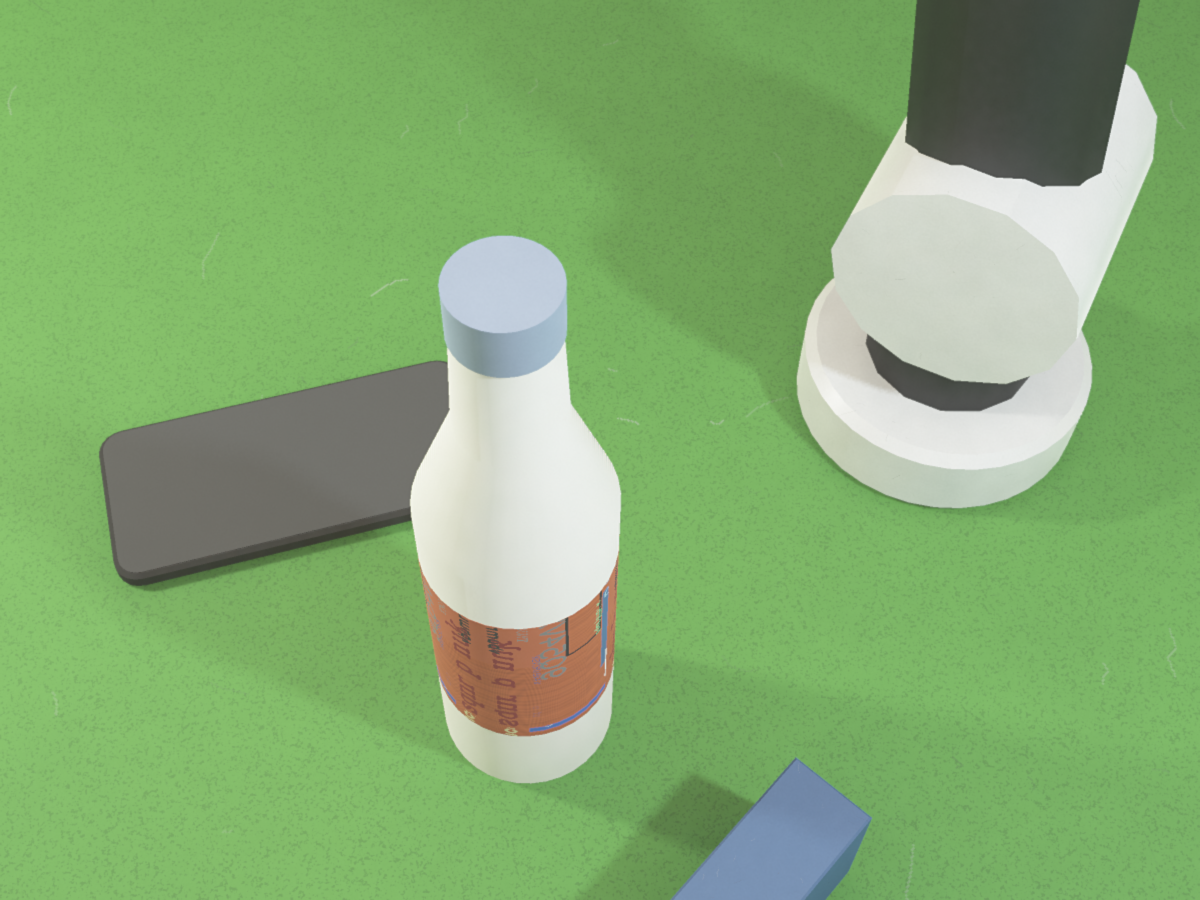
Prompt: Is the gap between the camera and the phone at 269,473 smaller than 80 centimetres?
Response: Yes

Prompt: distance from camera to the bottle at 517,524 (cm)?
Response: It's 40.0 centimetres away.

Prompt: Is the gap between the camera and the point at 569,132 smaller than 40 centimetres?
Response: No

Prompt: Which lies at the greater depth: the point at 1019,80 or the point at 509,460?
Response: That would be the point at 1019,80.

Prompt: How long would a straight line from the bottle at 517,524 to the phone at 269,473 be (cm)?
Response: Around 21.8 centimetres.

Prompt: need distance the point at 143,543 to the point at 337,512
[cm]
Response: 7.3 centimetres or so.

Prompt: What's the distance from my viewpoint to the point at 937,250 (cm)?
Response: 49.5 centimetres.

